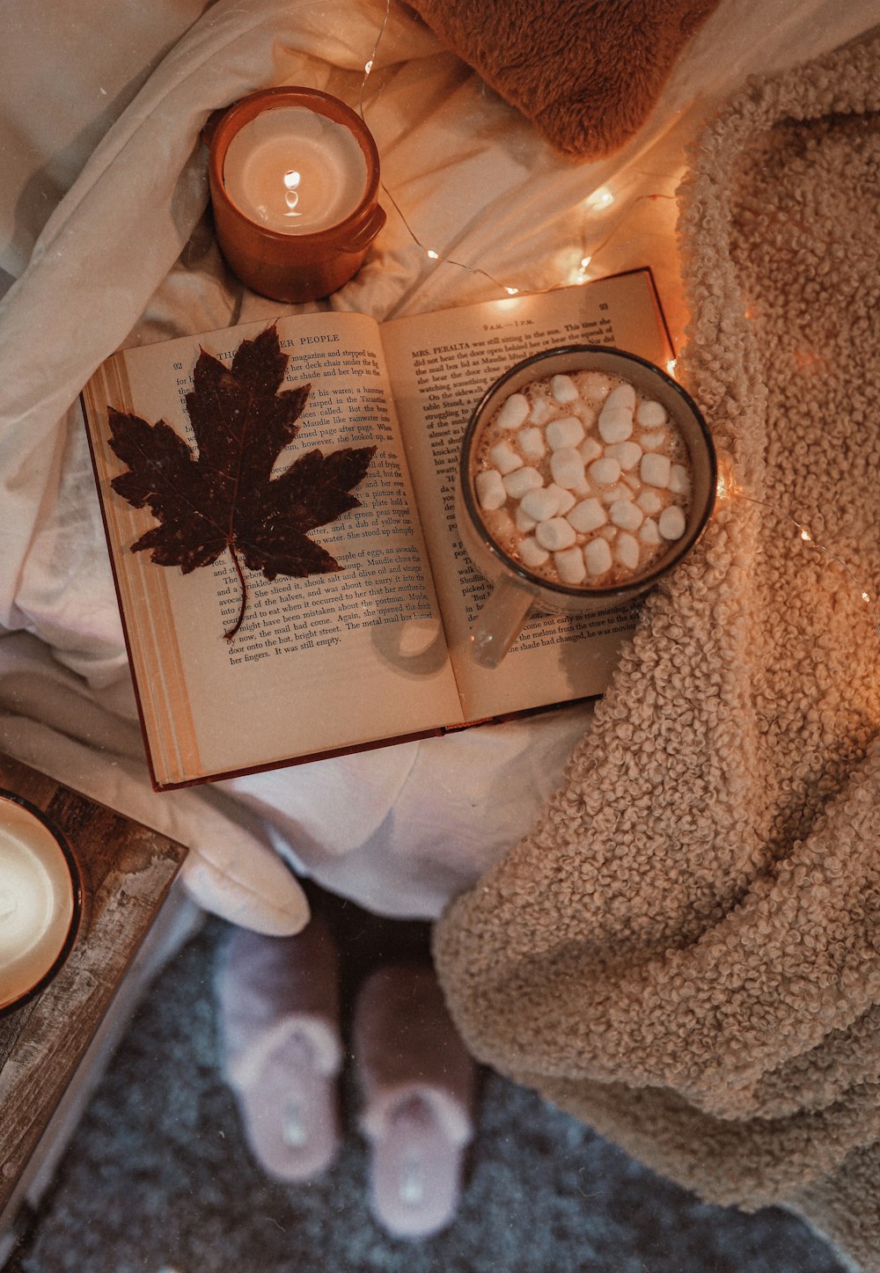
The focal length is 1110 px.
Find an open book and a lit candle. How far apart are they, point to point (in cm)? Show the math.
Open book: at (384, 545), depth: about 50.4 cm
Lit candle: at (292, 190), depth: about 48.7 cm
Difference across the image: about 16.0 cm
Depth difference = 50.4 - 48.7 = 1.7 cm
Straight-line distance = sqrt(difference across the image^2 + depth difference^2) = sqrt(16.0^2 + 1.7^2) = 16.1 cm
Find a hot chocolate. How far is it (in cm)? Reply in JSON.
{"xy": [583, 480], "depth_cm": 46.9}
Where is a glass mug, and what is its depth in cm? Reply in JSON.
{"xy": [515, 572], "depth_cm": 44.7}
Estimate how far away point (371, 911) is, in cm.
63.5
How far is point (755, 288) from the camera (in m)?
0.52
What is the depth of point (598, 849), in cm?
51.8
